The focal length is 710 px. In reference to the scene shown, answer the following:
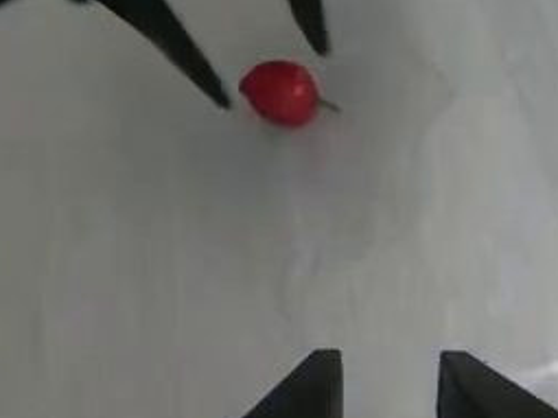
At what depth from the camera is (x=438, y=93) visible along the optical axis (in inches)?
13.28

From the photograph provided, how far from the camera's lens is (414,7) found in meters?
0.36

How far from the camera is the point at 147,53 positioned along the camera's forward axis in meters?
0.41

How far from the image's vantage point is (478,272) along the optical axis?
0.29 m

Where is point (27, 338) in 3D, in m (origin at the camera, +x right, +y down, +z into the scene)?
(-0.124, 0.064, 0.356)

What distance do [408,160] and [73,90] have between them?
20.2 centimetres

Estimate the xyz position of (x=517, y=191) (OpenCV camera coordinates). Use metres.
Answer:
(0.104, -0.007, 0.304)

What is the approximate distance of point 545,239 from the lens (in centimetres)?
29.1

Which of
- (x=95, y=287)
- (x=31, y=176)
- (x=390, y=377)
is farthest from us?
(x=31, y=176)

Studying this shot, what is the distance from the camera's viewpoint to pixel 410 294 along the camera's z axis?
0.30 m

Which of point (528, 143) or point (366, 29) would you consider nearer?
point (528, 143)

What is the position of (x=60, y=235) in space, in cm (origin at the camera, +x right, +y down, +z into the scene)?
(-11.3, 1.4, 37.6)

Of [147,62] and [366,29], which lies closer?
[366,29]

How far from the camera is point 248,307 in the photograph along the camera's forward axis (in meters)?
0.32

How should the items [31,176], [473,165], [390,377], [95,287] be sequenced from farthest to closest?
[31,176] → [95,287] → [473,165] → [390,377]

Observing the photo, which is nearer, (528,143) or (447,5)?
(528,143)

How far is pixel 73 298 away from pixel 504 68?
23.6 cm

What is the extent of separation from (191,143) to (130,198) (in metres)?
0.04

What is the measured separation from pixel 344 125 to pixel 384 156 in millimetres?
27

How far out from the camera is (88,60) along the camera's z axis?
0.42 metres

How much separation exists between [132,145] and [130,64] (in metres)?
0.05

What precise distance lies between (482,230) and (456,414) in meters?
0.22

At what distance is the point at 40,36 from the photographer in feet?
1.46
